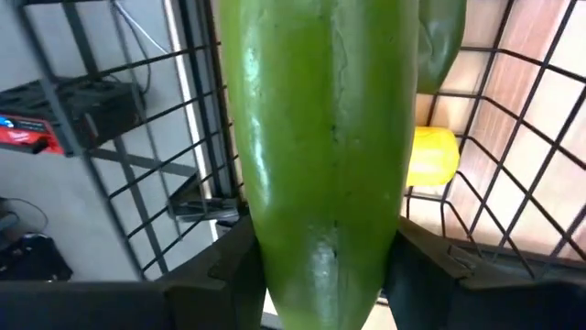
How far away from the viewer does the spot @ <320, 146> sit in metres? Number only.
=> 0.064
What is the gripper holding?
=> The gripper is holding a long, shiny green object that looks like a vegetable.
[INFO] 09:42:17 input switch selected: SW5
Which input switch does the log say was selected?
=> The log says SW5 was selected.
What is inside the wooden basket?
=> The basket is made of black wire, not wood, and a yellow object is among the things in it.
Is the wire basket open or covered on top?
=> The wire basket is open on top.
